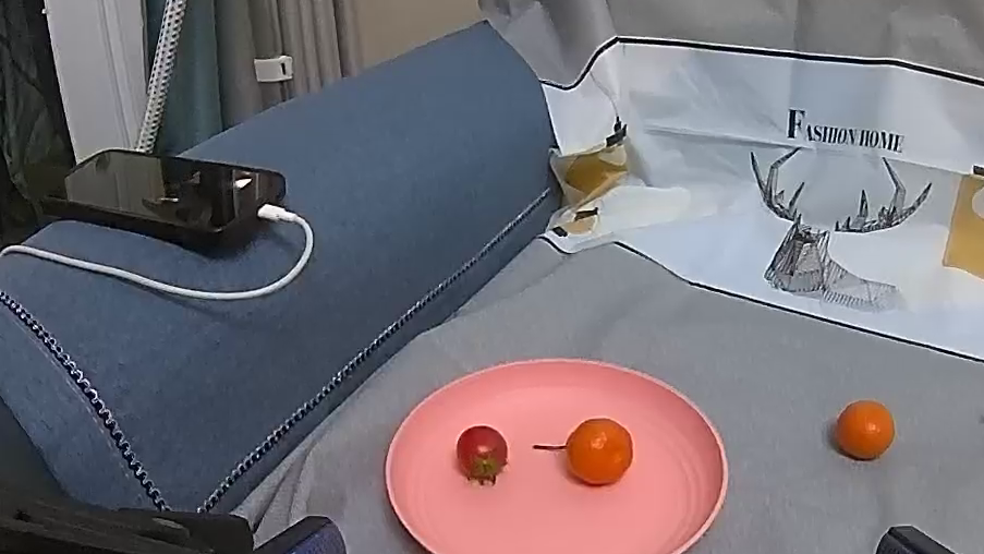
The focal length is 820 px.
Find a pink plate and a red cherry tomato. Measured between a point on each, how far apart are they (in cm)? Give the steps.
Pink plate: at (537, 533), depth ≈ 45.2 cm
Red cherry tomato: at (483, 450), depth ≈ 47.9 cm
Gap in the image plane ≈ 5.6 cm
Depth gap = 47.9 − 45.2 = 2.7 cm
Distance = √(gap in the image plane² + depth gap²) = √(5.6² + 2.7²) = 6.2 cm
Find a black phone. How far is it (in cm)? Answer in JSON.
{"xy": [197, 204], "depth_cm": 43.0}
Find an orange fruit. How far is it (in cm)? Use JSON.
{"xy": [864, 431], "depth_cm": 51.5}
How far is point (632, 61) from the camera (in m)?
0.782
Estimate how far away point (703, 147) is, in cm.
81.2
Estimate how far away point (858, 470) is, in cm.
50.9
